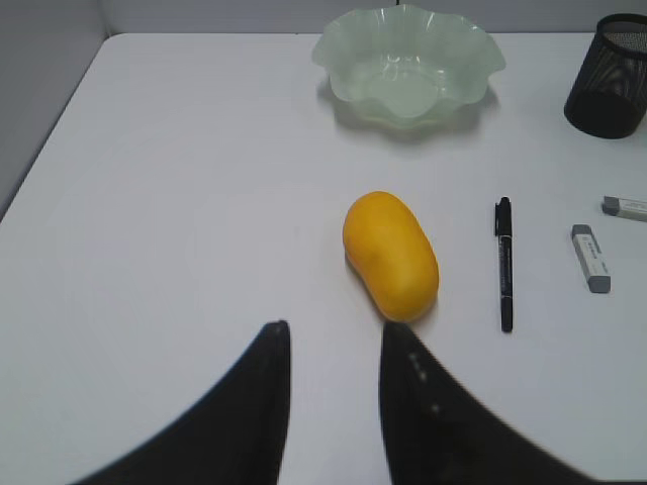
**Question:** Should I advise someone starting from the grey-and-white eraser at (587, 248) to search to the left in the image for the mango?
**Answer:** yes

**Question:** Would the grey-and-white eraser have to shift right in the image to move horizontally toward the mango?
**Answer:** no

